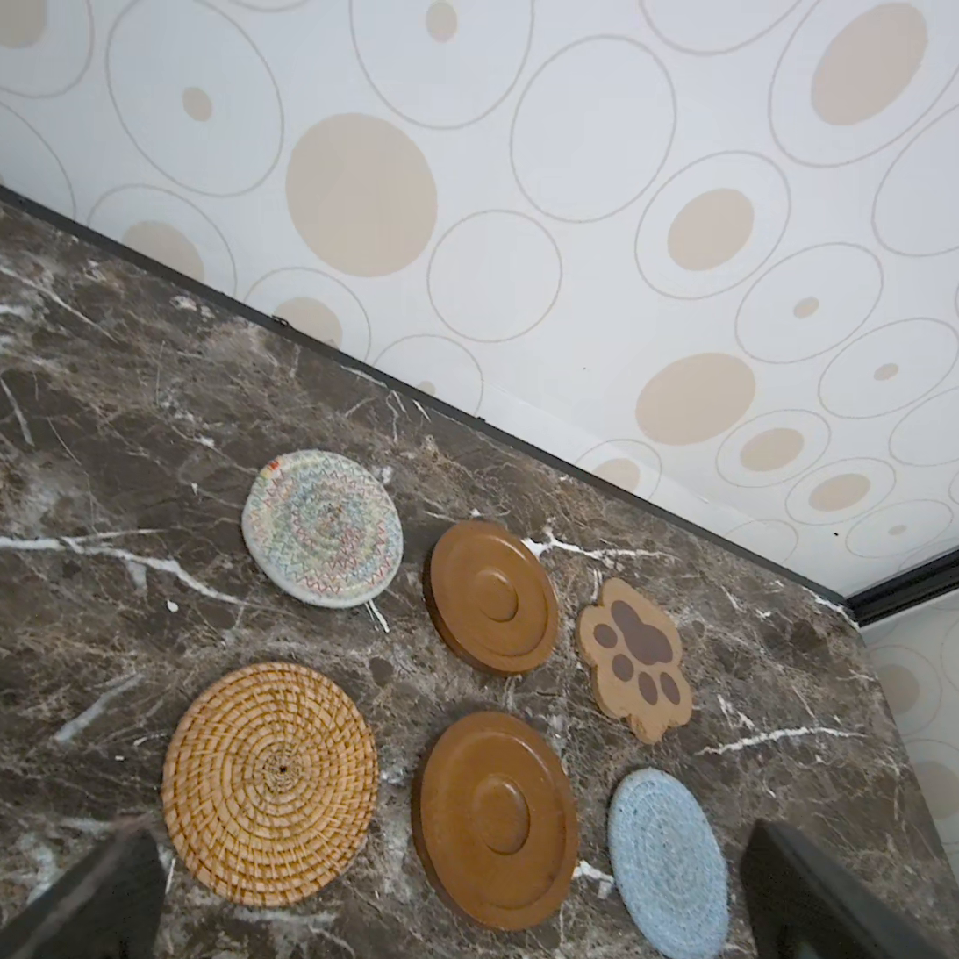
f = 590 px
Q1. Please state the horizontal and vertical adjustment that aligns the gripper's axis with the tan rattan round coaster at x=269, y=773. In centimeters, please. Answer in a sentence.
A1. The in-plane displacement from the gripper axis to the tan rattan round coaster at x=269, y=773 amounts to 8.8 centimeters left and 14.6 centimeters down.

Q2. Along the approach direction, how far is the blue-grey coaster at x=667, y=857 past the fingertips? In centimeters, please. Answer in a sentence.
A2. Moving straight along its axis, the tool tip reaches the level of the blue-grey coaster at x=667, y=857 after 19.8 centimeters.

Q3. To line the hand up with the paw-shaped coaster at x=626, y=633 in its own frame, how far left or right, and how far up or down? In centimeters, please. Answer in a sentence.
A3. Aligning the claw with the paw-shaped coaster at x=626, y=633 in the end effector's frame takes 14.7 centimeters right and 20.0 centimeters down.

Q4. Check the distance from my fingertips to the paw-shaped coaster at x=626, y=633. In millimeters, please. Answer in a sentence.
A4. Right now, the paw-shaped coaster at x=626, y=633 is 414 millimeters from the gripper tips.

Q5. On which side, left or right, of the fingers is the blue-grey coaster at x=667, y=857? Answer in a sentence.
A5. In the photo, the blue-grey coaster at x=667, y=857 is found to the right of the gripper.

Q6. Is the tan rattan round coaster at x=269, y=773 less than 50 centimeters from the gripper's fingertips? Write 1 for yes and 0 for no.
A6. 1

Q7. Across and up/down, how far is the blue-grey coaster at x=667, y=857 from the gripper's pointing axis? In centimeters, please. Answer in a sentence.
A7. To line the gripper up with the blue-grey coaster at x=667, y=857 in its own frame, it should move 14.7 centimeters right and 27.5 centimeters down.

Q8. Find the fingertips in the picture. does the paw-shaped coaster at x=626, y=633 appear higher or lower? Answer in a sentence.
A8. The paw-shaped coaster at x=626, y=633 is higher in the picture.

